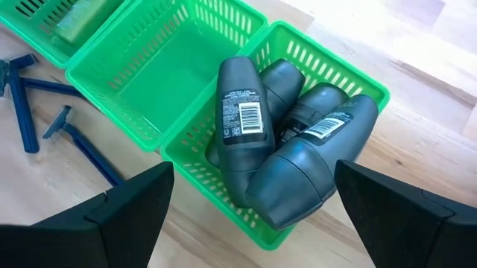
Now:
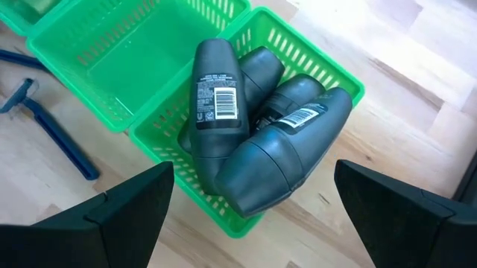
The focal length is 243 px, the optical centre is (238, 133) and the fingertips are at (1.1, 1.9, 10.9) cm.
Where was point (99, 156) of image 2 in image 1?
[131, 174]
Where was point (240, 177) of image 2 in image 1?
[270, 189]
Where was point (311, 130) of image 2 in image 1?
[338, 140]
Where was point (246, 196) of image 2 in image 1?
[277, 208]
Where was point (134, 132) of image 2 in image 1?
[165, 151]
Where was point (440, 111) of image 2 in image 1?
[474, 109]
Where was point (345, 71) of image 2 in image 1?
[367, 77]
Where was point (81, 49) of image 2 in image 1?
[111, 75]
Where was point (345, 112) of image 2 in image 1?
[371, 119]
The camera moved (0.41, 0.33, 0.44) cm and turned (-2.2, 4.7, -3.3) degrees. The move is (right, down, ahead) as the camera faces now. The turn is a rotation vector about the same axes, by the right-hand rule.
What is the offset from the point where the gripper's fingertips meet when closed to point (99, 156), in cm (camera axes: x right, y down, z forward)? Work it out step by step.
Match in image 1: (131, 174)
Lens distortion: small
Without the rotation = (131, 174) rotated by (2.2, -4.7, 3.3) degrees = (105, 159)
Parallax in x = 105 - 99 = 6 px, too small to triangulate
Depth by eye ~ 22.8 cm
Right of the camera ~ -13.2 cm
Down from the camera ~ 2.2 cm
Offset = (right, down, depth) - fingertips = (-13.2, 2.2, 22.8) - (1.1, 1.9, 10.9) = (-14.3, 0.3, 11.9) cm
Would closing now pinch that exact spot? no
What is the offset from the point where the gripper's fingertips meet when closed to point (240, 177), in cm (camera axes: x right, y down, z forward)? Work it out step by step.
Match in image 1: (270, 189)
Lens distortion: small
Without the rotation = (270, 189) rotated by (2.2, -4.7, 3.3) degrees = (247, 180)
Parallax in x = 247 - 240 = 7 px, too small to triangulate
Depth by eye ~ 13.8 cm
Right of the camera = (x - centre x) * depth / focal length = (240 - 238) * 13.8 / 243 = 0.1 cm
Down from the camera = (y - centre y) * depth / focal length = (177 - 133) * 13.8 / 243 = 2.5 cm
Offset = (right, down, depth) - fingertips = (0.1, 2.5, 13.8) - (1.1, 1.9, 10.9) = (-1.0, 0.6, 2.9) cm
Would closing now pinch that exact spot? no
